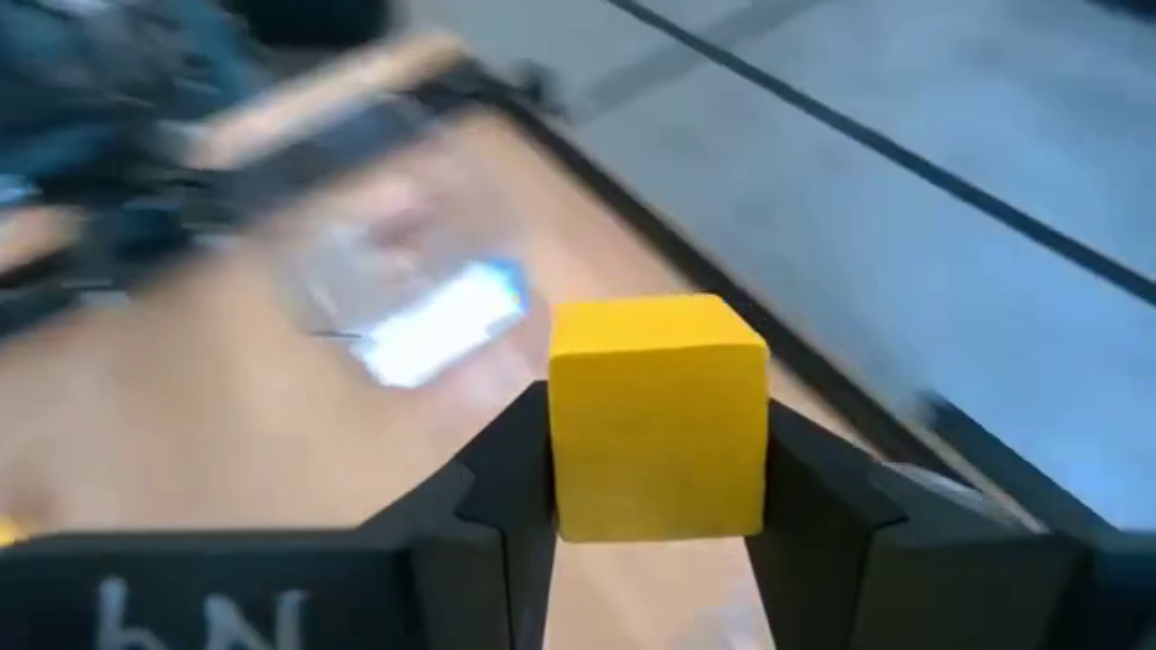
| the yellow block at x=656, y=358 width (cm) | 3.0 |
